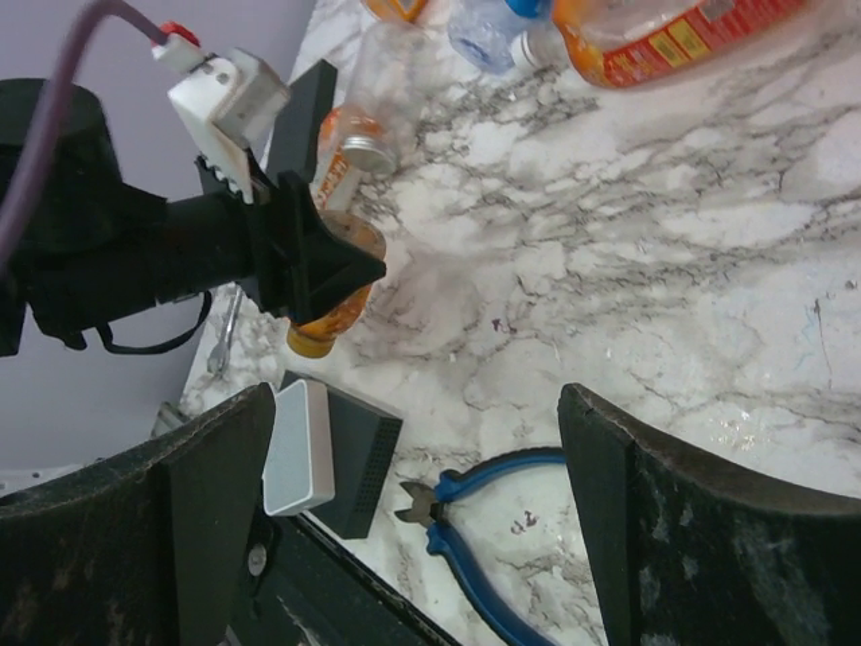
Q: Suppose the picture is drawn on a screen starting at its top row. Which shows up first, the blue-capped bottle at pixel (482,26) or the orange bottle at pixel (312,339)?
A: the blue-capped bottle
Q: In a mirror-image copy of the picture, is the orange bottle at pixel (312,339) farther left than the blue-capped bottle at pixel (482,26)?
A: no
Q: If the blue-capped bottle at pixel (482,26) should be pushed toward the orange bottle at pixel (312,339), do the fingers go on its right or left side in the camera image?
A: right
